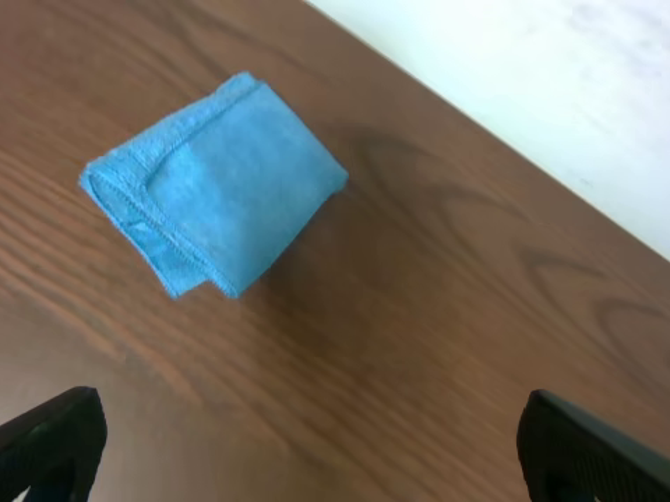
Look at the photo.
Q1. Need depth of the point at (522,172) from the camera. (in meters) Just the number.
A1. 0.465

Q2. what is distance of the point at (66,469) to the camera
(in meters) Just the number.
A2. 0.080

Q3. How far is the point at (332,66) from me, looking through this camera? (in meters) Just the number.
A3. 0.413

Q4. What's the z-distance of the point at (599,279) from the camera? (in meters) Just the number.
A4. 0.466

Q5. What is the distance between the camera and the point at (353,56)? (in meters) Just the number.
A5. 0.425

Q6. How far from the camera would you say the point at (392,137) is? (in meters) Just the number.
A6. 0.417

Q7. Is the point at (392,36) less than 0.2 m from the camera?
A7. no

